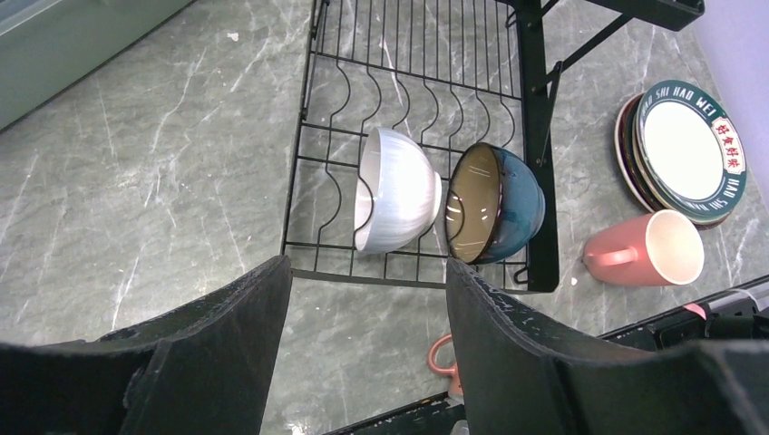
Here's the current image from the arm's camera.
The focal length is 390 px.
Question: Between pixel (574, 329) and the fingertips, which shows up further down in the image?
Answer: Pixel (574, 329) is further down in the image.

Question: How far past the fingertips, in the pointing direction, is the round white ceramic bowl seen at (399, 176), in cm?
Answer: Looks like 14.9 cm.

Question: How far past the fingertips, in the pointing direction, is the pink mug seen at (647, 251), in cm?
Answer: Looks like 15.4 cm.

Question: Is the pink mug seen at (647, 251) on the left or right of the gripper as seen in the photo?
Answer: Looks like right.

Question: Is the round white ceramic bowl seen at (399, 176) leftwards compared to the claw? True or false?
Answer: False

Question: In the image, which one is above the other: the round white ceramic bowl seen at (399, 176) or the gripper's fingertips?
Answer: The round white ceramic bowl seen at (399, 176) appears above the gripper's fingertips in the image.

